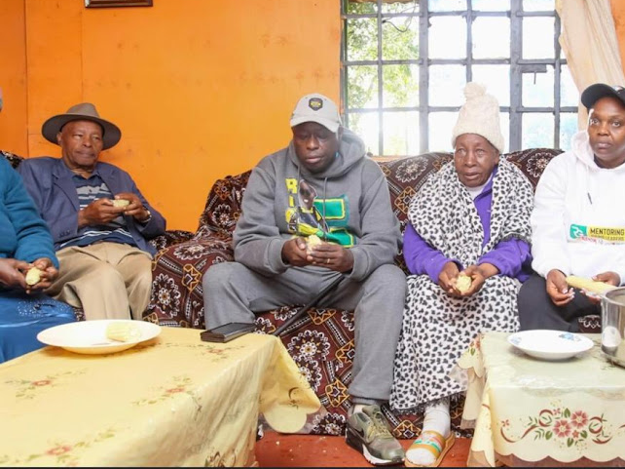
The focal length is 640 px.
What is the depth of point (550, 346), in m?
1.595
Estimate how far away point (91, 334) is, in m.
1.606
